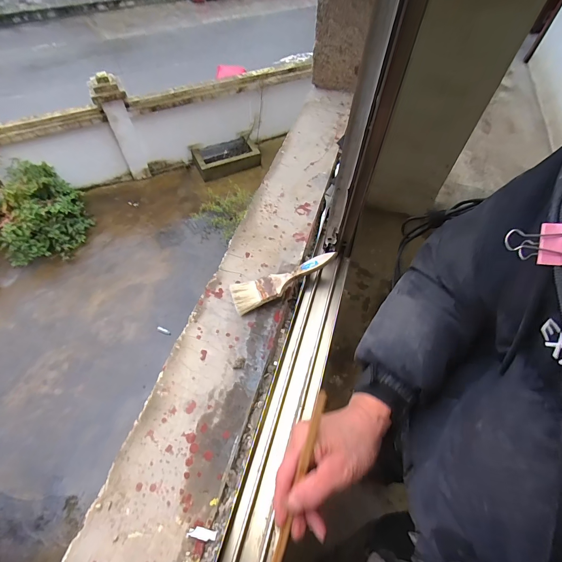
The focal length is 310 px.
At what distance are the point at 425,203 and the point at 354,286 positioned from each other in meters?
0.769

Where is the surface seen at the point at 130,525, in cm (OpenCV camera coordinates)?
(-17.6, 28.6, 36.7)

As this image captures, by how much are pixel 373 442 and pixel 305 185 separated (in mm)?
539

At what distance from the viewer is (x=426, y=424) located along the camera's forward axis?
0.380 m

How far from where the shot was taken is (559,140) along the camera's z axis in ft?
6.715

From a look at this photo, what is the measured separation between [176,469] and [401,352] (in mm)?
314

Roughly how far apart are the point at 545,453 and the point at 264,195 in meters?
0.600

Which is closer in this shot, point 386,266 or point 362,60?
point 362,60

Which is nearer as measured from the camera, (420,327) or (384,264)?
(420,327)

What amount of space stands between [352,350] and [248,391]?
0.963 m

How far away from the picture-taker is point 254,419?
44.2 cm

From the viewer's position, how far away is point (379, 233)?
5.468 feet

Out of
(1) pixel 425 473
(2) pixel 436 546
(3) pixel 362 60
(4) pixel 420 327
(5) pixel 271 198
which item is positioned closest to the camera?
(2) pixel 436 546

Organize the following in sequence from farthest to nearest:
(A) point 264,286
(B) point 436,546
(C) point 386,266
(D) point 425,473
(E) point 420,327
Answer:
(C) point 386,266 → (A) point 264,286 → (E) point 420,327 → (D) point 425,473 → (B) point 436,546

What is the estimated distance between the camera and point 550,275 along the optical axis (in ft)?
0.618

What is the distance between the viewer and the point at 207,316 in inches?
20.26

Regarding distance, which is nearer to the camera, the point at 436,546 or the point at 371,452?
the point at 436,546

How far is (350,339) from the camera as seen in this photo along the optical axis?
1.356 metres

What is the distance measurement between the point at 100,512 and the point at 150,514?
0.062 metres

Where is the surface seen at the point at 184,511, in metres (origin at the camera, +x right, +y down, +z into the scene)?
(-0.115, 0.274, 0.374)

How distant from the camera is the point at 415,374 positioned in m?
0.338

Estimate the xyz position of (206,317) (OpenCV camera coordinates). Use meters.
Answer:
(-0.122, 0.059, 0.515)

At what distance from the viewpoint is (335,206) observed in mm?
488
